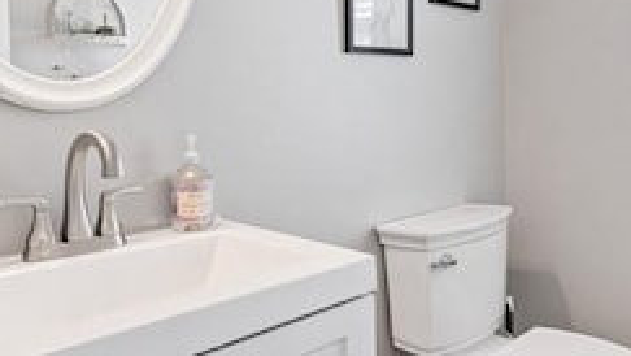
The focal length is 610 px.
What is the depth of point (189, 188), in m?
1.25
